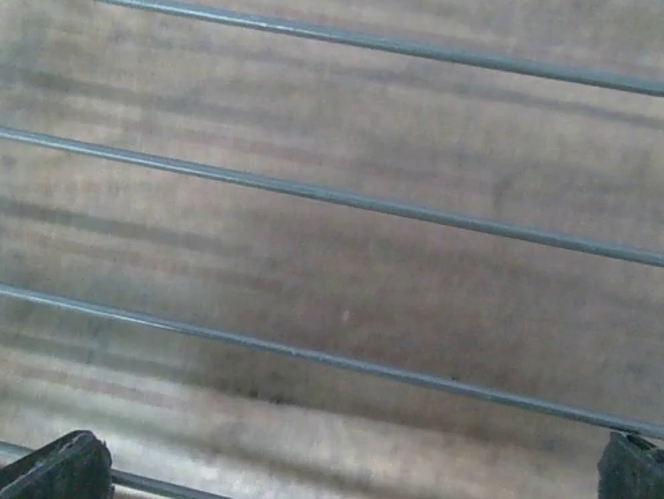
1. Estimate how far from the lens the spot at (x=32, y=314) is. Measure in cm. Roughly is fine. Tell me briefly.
The spot at (x=32, y=314) sits 12 cm from the camera.
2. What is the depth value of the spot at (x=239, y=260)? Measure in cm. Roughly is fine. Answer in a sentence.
Relative to the camera, the spot at (x=239, y=260) sits at a depth of 12 cm.
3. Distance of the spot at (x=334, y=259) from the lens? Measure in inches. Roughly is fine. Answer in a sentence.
The camera sees the spot at (x=334, y=259) at a depth of 5 in.
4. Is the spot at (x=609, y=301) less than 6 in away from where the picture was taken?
Yes.
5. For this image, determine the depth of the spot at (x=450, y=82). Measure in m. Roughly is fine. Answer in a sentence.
The spot at (x=450, y=82) has a depth from the camera of 0.12 m.
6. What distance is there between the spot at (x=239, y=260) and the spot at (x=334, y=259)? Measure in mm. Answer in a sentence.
In the real scene, the spot at (x=239, y=260) and the spot at (x=334, y=259) are separated by 21 mm, point to point.
